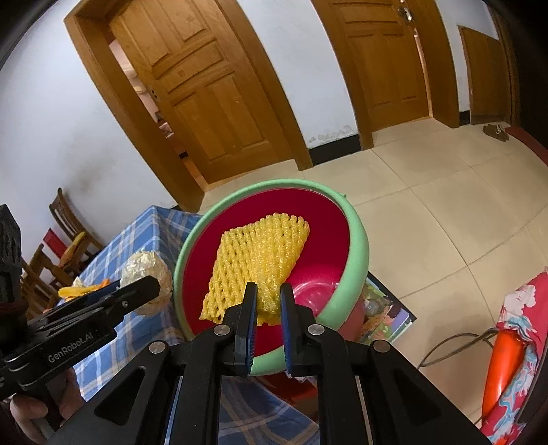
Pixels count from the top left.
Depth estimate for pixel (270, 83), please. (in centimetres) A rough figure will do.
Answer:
Somewhere near 93 centimetres.
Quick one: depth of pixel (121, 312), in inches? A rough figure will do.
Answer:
I'd estimate 4 inches.
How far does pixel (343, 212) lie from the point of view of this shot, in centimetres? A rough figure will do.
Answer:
About 20 centimetres.
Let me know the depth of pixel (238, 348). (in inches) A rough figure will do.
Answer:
About 3 inches from the camera.
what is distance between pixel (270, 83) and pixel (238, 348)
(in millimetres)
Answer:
My estimate is 1213 millimetres.
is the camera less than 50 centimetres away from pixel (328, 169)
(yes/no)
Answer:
no
